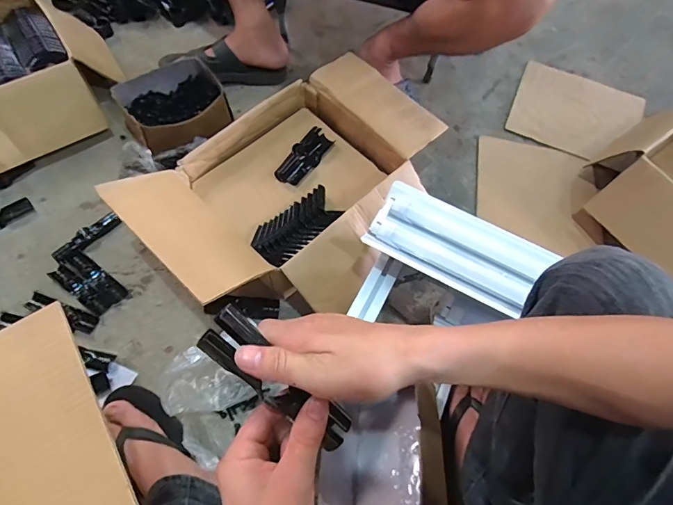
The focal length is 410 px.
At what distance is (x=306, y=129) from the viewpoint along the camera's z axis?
864mm

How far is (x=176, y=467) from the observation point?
0.560 metres

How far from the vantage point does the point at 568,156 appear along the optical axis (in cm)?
93.7

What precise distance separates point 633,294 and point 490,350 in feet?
0.500

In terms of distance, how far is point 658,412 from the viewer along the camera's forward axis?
0.280 meters

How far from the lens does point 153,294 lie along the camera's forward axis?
2.493ft

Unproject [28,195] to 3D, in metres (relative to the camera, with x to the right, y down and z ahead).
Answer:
(-0.633, -0.116, 0.847)

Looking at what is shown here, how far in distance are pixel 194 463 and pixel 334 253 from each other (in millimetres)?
369

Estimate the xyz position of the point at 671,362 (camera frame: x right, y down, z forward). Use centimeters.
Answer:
(21.7, 7.1, 26.6)

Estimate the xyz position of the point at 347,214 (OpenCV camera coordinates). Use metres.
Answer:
(0.018, -0.064, 0.696)

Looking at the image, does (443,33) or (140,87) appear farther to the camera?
(140,87)

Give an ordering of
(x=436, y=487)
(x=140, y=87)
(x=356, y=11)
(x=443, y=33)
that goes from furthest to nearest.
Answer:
(x=356, y=11)
(x=140, y=87)
(x=443, y=33)
(x=436, y=487)

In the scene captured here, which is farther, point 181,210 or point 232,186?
point 232,186

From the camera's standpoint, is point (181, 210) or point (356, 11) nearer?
point (181, 210)

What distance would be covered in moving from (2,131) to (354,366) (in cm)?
89.9

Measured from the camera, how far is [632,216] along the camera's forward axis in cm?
79.0

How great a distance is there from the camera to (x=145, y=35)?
1072 mm

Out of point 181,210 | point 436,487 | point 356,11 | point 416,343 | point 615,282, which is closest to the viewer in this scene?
point 416,343

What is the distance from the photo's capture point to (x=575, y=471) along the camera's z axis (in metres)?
0.367

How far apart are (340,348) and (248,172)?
591 mm

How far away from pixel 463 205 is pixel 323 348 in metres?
0.687

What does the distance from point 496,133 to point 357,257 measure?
0.539 meters

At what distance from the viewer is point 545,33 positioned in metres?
1.206
